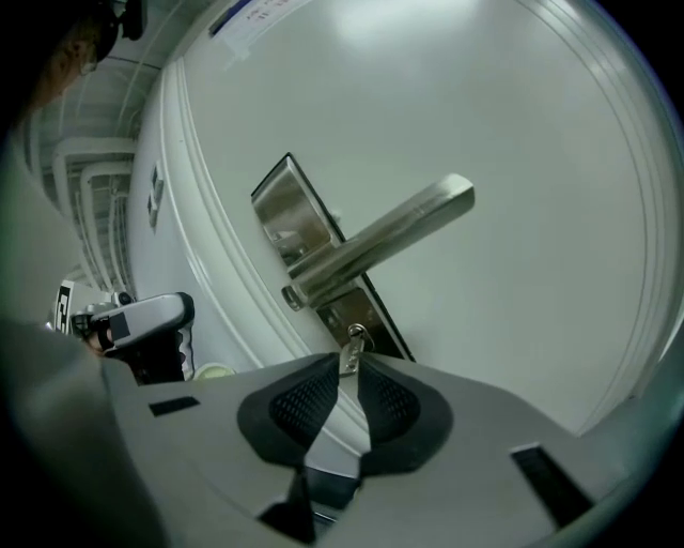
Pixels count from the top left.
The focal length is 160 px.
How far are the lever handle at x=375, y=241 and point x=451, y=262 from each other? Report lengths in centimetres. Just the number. 9
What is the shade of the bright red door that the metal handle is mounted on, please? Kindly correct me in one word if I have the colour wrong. White
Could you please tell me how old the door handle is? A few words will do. Sorry, the photo can't show that.
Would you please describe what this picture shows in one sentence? A gripper with dark, textured fingertips holds a key at the lock below a metal lever handle on a pale door, with part of a person and another handheld device at the left.
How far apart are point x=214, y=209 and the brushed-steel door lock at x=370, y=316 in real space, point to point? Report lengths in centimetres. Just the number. 26
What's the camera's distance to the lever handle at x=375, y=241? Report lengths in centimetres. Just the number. 7
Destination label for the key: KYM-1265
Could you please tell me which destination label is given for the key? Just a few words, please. It is KYM-1265.
